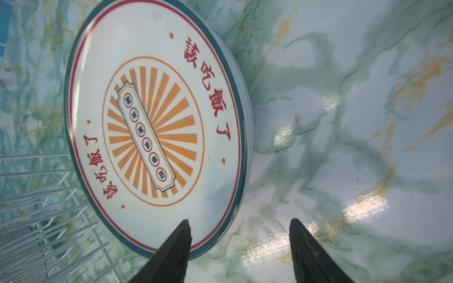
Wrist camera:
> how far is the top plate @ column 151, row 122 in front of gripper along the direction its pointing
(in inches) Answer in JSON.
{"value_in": 2.2}
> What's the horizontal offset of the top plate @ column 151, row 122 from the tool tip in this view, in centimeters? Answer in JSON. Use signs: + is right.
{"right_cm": -6.8}
